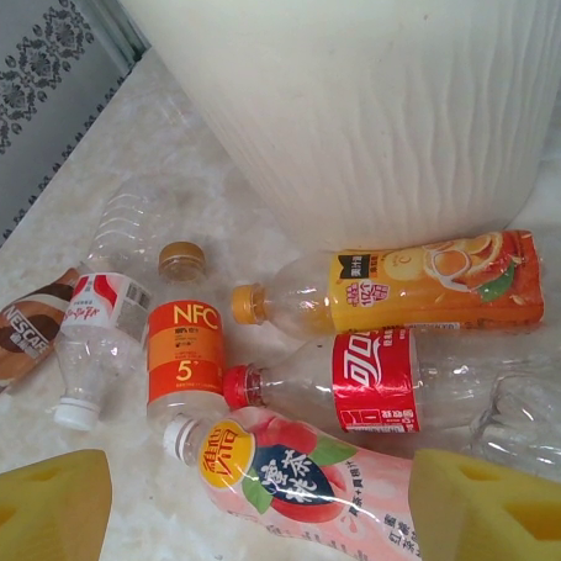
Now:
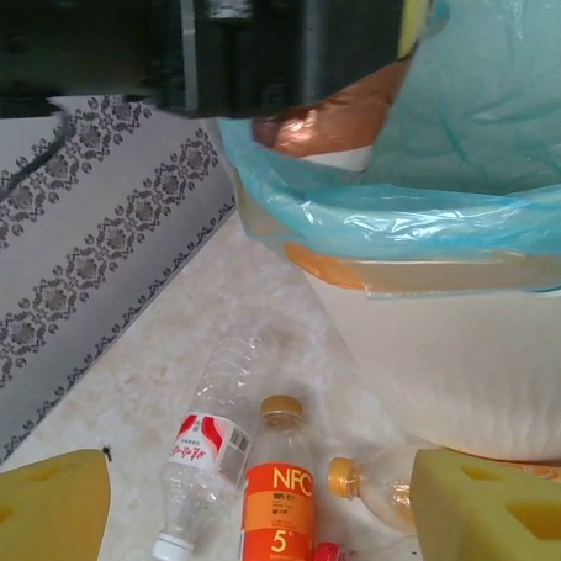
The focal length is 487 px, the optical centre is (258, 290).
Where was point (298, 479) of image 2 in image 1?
[201, 313]
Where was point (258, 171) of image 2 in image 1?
out of view
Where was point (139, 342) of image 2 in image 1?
[31, 235]
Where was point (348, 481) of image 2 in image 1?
[252, 305]
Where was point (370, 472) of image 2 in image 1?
[273, 291]
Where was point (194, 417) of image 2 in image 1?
[86, 278]
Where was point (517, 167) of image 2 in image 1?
out of view
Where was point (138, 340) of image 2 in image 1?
[29, 234]
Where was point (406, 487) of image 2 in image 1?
[307, 292]
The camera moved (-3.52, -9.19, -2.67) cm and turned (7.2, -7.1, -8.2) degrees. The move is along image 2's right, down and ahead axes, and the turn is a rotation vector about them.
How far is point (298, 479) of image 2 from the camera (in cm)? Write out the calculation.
In image 1: (201, 313)
Lens distortion: small
With the camera's turn undone = (201, 313) rotated by (-7.2, 7.1, 8.2) degrees = (254, 370)
Shift in y = 370 - 479 = -109 px
Pixels from centre = 370 - 290 = 80 px
Depth = (focal length * move down - pixels from centre * move ahead) / shift = (487 * (-9.19) - 80 * (-2.67)) / (-109) = (-4475.53 - (-213.6)) / (-109) = -4261.93 / (-109) = 39.1 cm
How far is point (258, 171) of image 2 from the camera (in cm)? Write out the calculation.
In image 1: out of view, so can't triangulate
Depth by eye: about 22.5 cm
